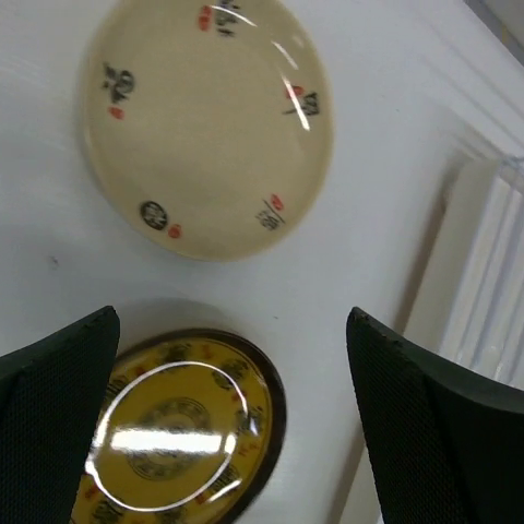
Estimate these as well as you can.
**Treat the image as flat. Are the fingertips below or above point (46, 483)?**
Above.

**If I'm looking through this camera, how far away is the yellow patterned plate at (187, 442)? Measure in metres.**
0.270 m.

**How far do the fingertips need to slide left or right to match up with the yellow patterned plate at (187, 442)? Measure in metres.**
0.032 m to the left.

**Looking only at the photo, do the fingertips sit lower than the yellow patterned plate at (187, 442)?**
No.

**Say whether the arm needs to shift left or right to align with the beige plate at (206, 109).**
Left.

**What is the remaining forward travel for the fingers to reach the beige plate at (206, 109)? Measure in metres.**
0.138 m.

